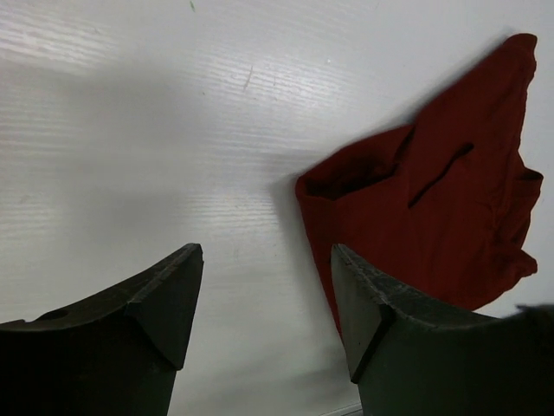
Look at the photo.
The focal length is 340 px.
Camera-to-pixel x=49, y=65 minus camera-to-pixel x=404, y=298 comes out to 8 cm.
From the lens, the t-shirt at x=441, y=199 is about 30 cm away.
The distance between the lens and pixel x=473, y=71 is 27 cm.
